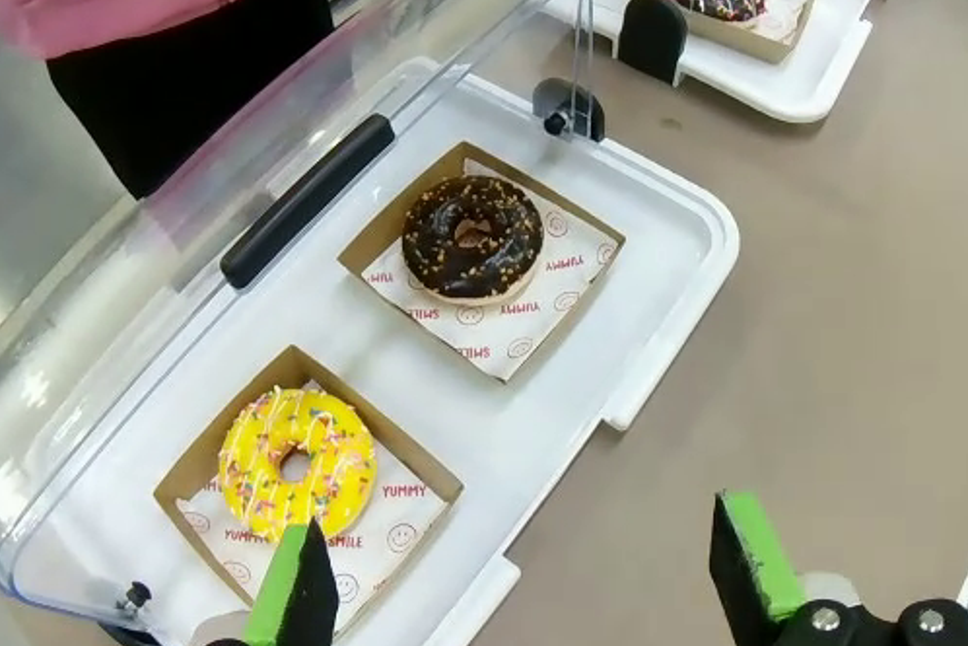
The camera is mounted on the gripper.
1. Which side of the chocolate donut at [473, 230] is the midpoint between the yellow donut at [288, 423] and the chocolate donut at [473, 230], left or right?
Left
2. In the camera image, which one lacks the other on its left side: the yellow donut at [288, 423] or the chocolate donut at [473, 230]?
The yellow donut
